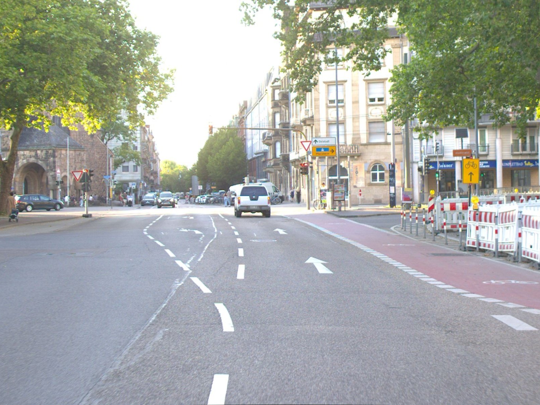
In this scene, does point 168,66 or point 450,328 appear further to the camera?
point 168,66

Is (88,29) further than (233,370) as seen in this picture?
Yes

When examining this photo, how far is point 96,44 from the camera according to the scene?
51.4 m

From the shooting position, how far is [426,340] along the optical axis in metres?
12.2

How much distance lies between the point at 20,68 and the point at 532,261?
1244 inches

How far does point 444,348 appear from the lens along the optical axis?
1154cm

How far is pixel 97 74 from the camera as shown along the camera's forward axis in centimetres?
5498

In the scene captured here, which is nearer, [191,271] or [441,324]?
[441,324]

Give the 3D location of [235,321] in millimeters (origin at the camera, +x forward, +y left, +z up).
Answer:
(13621, 403, -1392)

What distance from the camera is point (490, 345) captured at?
11882 millimetres

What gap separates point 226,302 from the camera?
624 inches

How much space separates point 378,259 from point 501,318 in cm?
1153

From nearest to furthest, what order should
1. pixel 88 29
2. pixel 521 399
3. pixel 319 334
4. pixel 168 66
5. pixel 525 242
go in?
pixel 521 399 < pixel 319 334 < pixel 525 242 < pixel 88 29 < pixel 168 66

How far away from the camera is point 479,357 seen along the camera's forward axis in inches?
429

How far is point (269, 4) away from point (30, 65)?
26.3 metres

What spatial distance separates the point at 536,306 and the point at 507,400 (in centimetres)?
721

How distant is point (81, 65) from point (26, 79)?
269 centimetres

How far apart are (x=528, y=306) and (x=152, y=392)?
8.10m

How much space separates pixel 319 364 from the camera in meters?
10.2

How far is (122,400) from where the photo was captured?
843 cm

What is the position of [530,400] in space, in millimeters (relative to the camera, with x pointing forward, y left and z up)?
(8680, -1955, -1476)

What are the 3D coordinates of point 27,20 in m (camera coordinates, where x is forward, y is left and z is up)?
(52.49, 10.98, 8.21)

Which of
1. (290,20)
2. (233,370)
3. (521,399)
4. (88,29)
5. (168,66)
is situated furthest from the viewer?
(168,66)
